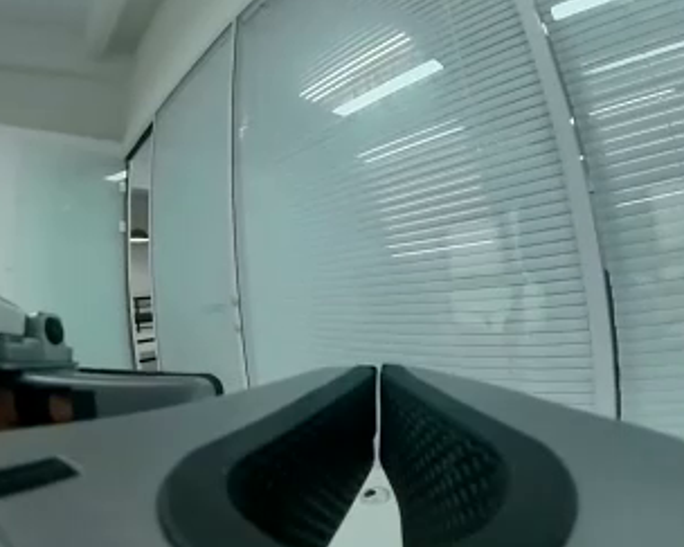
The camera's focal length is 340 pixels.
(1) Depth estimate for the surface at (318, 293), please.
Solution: 95.9 cm or so.
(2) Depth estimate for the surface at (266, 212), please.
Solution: 111.1 cm or so.
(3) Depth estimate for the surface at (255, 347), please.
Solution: 121.6 cm or so.
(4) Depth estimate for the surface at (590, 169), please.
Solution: 45.3 cm or so.
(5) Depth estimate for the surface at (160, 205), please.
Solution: 188.7 cm or so.
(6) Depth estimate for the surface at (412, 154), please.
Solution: 70.7 cm or so.
